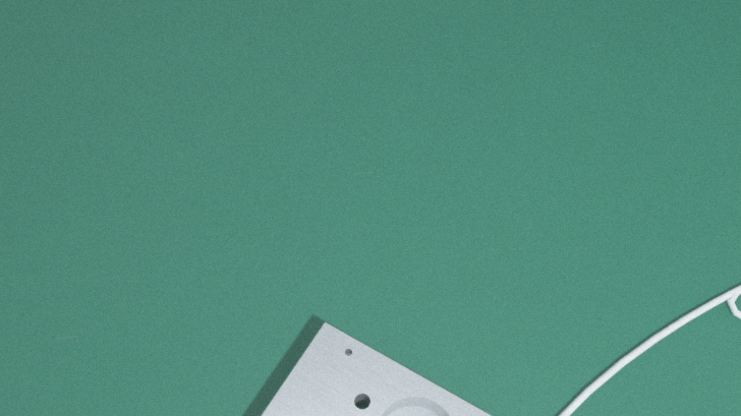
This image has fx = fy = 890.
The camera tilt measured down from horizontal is 59 degrees.
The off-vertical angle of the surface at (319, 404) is 90 degrees.
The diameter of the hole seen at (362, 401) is 0.009 meters.
